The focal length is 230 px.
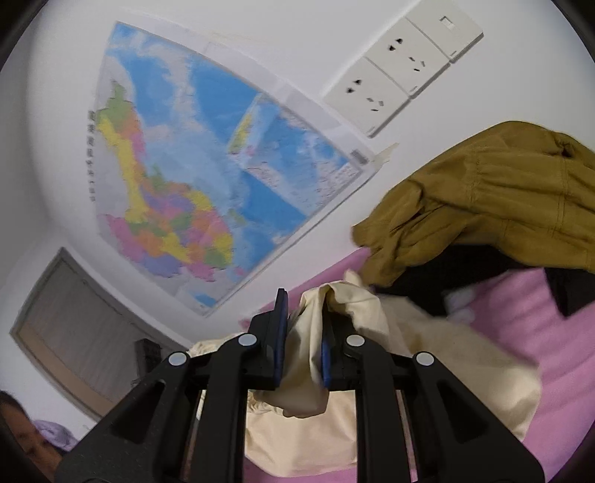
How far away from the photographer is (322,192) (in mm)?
374

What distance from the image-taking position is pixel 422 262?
24.9 cm

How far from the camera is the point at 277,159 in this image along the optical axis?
0.348m

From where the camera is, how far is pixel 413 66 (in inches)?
7.77

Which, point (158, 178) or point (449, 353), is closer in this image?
point (449, 353)

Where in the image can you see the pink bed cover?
(539, 308)

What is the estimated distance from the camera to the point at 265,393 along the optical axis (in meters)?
0.080

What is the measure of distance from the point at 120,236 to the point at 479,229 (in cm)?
97.5

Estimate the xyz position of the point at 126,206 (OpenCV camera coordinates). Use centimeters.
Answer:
(-50.5, -11.5, 53.4)

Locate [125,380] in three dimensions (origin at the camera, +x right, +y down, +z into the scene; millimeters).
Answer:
(-1242, 970, 1084)

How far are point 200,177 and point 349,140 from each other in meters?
0.283

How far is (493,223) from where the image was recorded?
0.515 ft

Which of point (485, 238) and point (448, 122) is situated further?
point (448, 122)

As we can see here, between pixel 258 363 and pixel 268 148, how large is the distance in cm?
32.8

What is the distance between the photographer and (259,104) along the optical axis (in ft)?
0.943

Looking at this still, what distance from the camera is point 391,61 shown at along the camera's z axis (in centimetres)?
20.2

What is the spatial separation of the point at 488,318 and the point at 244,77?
16.99 inches

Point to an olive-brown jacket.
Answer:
[501, 200]

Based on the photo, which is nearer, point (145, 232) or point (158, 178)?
point (158, 178)
